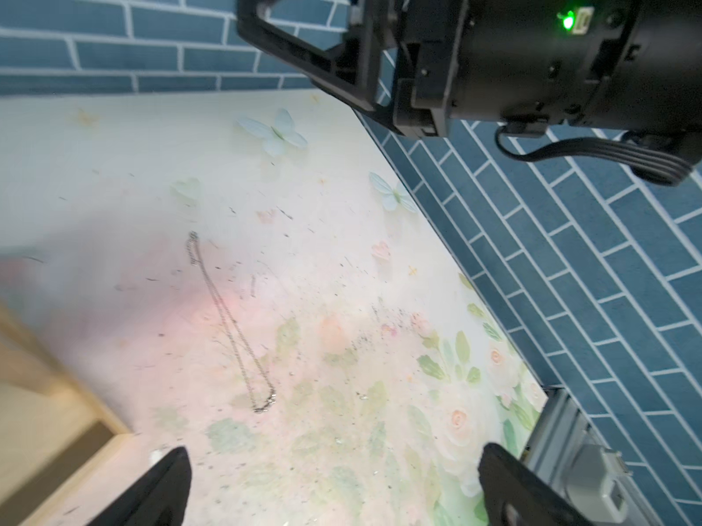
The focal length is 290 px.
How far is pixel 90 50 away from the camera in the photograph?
1.178 ft

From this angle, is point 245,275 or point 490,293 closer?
point 245,275

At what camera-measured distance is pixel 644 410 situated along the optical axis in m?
0.494

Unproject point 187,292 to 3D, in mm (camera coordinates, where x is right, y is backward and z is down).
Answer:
(-181, -314, 31)

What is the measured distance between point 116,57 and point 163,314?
32.8cm

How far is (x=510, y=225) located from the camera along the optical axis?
1.783 feet

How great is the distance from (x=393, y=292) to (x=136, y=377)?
0.340 metres

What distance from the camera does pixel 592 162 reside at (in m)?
0.446

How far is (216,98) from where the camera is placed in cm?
45.3

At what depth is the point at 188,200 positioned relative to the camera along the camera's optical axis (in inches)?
14.18

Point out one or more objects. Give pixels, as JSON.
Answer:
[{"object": "necklace", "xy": [228, 323]}]

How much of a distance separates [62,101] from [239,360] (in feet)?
1.144

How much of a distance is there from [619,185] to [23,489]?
2.310 ft

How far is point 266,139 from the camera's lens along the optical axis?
469 millimetres

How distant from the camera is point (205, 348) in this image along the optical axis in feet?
0.982

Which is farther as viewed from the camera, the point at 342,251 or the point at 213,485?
the point at 342,251

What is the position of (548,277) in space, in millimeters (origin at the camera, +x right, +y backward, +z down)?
(339, -528, 25)

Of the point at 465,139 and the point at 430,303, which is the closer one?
the point at 430,303
